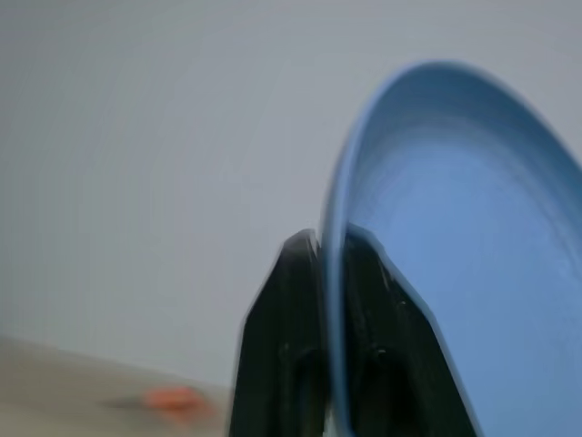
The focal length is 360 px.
Input: Q: distance between pixel [530, 260] and the blue plate at [455, 228]?
(A) 3.7 centimetres
(B) 9.5 centimetres
(C) 5.9 centimetres
(D) 2.3 centimetres
Output: C
Input: Can you tell how far the blue plate at [455, 228] is from the camera?
(A) 14.5 centimetres
(B) 27.3 centimetres
Output: A
Input: Say how far pixel [329, 411] is from pixel [553, 194].
(A) 35.4 centimetres
(B) 18.9 centimetres
(C) 10.1 centimetres
(D) 66.3 centimetres
Output: B
Input: Which is closest to the camera between pixel [329, 411] and pixel [447, 108]?
(A) pixel [329, 411]
(B) pixel [447, 108]
Output: A
Input: Camera-to-pixel [485, 182] range?
(A) 8.5 centimetres
(B) 16.9 centimetres
Output: B
Input: Estimate the camera's range to pixel [465, 216].
(A) 15.2 centimetres
(B) 22.2 centimetres
(C) 32.4 centimetres
Output: A
Input: please estimate depth for pixel [530, 260]
(A) 31.8 centimetres
(B) 17.2 centimetres
(C) 9.3 centimetres
(D) 5.0 centimetres
Output: B
Input: Judging by depth only, is pixel [553, 194] nearer to the viewer than pixel [431, 205]?
(A) Yes
(B) No
Output: B
